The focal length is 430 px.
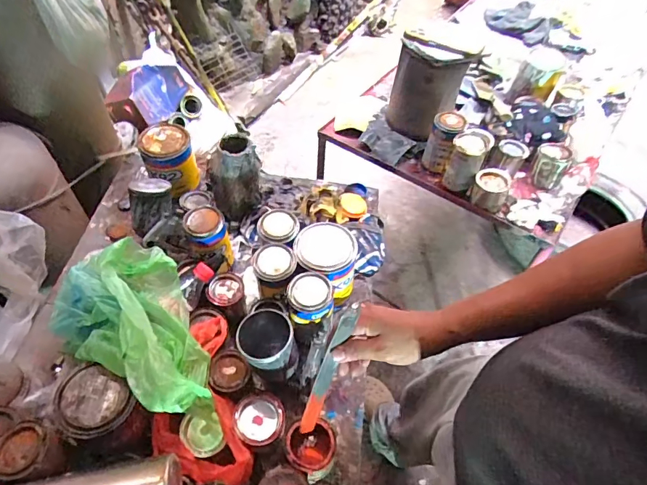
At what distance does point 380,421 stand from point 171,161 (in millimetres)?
945

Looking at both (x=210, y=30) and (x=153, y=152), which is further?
(x=210, y=30)

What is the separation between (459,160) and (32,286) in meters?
0.913

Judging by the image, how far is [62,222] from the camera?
0.910 metres

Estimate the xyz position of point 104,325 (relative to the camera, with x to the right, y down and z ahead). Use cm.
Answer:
(-30.8, 11.7, 58.3)

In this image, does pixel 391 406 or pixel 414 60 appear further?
pixel 391 406

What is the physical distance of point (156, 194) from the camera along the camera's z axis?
77.4cm

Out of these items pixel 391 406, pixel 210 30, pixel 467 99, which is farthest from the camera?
pixel 210 30

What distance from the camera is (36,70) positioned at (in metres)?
0.837

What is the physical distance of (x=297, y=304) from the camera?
652mm

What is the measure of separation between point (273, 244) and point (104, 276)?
263 millimetres

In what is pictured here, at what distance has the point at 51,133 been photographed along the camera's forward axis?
3.063 feet

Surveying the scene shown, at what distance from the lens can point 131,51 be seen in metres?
1.793

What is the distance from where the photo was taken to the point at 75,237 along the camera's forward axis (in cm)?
94.2

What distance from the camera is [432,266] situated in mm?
1796

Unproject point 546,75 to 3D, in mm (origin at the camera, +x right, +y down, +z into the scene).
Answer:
(575, -433, 1167)

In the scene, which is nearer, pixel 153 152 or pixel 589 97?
pixel 153 152

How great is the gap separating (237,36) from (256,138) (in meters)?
0.676

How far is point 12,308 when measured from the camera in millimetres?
805

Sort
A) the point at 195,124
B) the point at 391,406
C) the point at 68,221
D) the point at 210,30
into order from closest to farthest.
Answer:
the point at 68,221 → the point at 391,406 → the point at 195,124 → the point at 210,30

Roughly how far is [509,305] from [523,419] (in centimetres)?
15.6

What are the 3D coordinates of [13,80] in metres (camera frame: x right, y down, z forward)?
(-0.637, -0.332, 0.840)

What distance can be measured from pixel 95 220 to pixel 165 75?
0.761m
